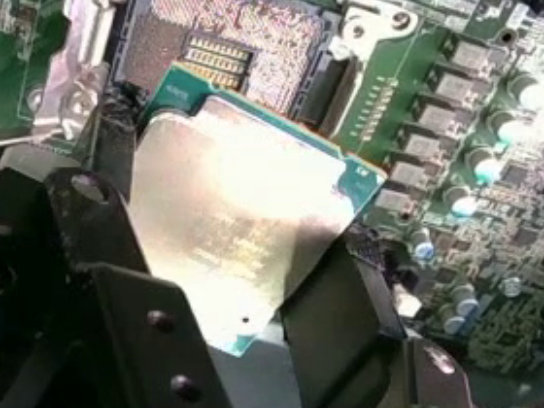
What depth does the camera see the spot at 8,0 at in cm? 21.7
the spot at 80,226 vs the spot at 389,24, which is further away spot at 389,24
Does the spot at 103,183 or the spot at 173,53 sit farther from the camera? spot at 173,53
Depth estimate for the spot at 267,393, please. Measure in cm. 26.4
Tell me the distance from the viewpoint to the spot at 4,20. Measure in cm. 22.0
